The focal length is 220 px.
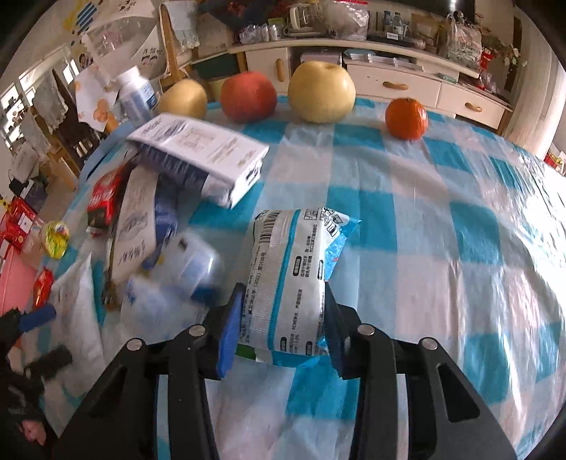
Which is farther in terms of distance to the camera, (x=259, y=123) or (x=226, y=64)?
(x=226, y=64)

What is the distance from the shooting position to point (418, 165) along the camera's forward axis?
179 mm

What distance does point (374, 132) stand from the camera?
0.214m

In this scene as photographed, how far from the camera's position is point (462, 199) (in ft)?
0.497

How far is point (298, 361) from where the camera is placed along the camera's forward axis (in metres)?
0.091

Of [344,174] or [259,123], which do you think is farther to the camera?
[259,123]

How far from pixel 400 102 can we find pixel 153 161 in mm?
248

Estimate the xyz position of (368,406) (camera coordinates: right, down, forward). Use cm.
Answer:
(2.2, 4.5, 4.0)

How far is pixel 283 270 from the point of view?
0.101 m

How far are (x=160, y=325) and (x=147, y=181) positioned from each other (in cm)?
12.8

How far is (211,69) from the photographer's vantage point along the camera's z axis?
104.2cm

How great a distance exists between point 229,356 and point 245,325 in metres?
0.026

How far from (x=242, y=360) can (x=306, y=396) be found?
43mm

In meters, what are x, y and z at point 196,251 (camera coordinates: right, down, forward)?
(-0.051, 0.010, 0.119)

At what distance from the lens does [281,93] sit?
1079mm

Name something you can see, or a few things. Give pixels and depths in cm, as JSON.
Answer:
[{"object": "checked tablecloth", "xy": [442, 219], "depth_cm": 14.4}, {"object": "sideboard", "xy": [396, 83], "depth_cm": 85.0}, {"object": "dark blue carton", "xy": [198, 159], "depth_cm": 14.4}, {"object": "orange", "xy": [406, 119], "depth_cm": 18.3}, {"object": "red apple", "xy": [248, 96], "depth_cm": 21.9}]

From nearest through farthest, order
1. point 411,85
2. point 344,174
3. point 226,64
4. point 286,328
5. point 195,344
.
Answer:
point 195,344 < point 286,328 < point 344,174 < point 411,85 < point 226,64

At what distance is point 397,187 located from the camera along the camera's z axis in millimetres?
167
